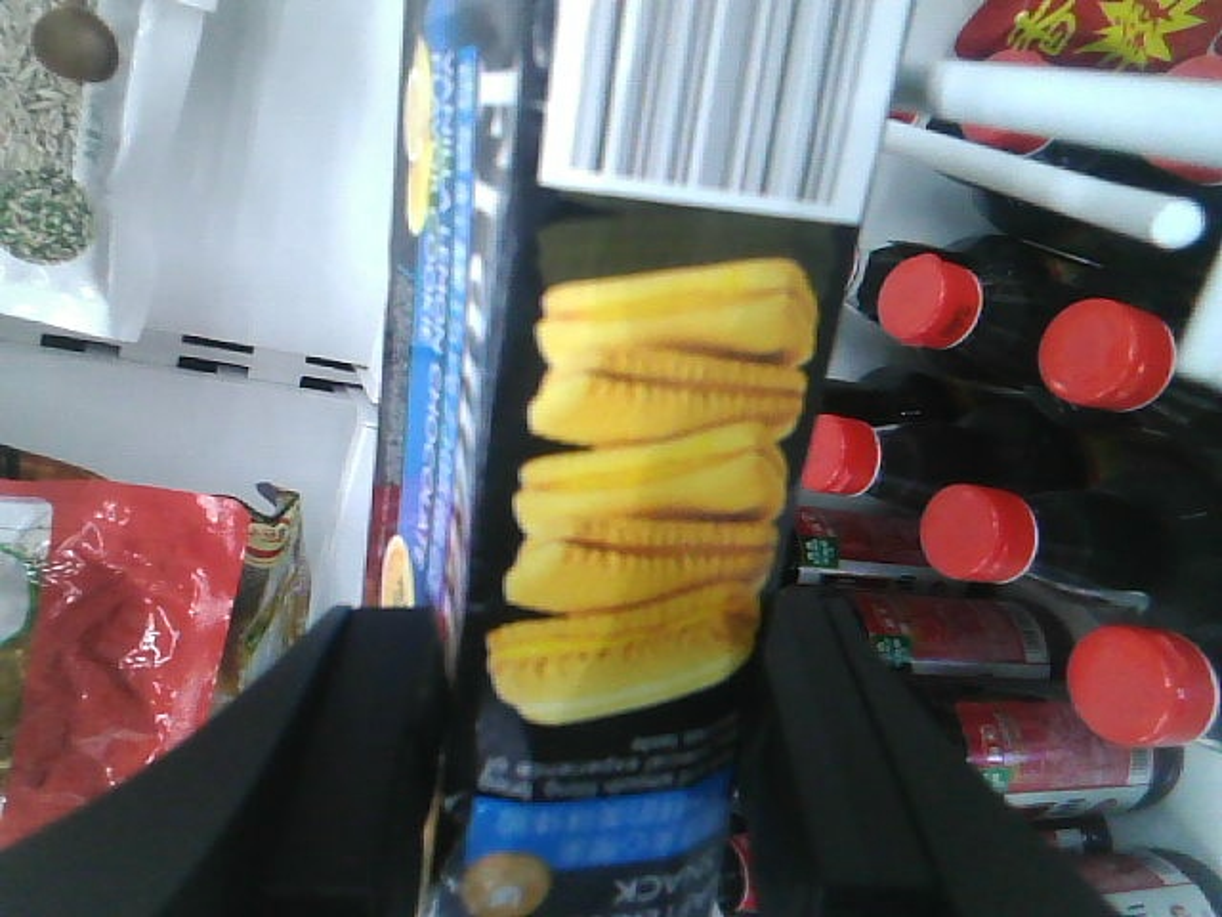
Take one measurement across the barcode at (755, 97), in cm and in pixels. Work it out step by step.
Actual size ≈ 2.8 cm
Opposite edges: (552, 74), (884, 112)
Size in pixels = sqrt((884 - 552)^2 + (112 - 74)^2) = 334 px
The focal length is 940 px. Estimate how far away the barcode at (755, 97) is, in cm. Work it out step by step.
Distance = focal length * actual size / size in pixels = 940 * 2.8 / 334 = 7.9 cm
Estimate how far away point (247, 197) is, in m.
0.366
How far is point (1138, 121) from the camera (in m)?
0.157
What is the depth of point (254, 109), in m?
0.354
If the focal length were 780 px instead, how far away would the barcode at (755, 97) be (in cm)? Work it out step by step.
Distance = focal length * actual size / size in pixels = 780 * 2.8 / 334 = 6.5 cm
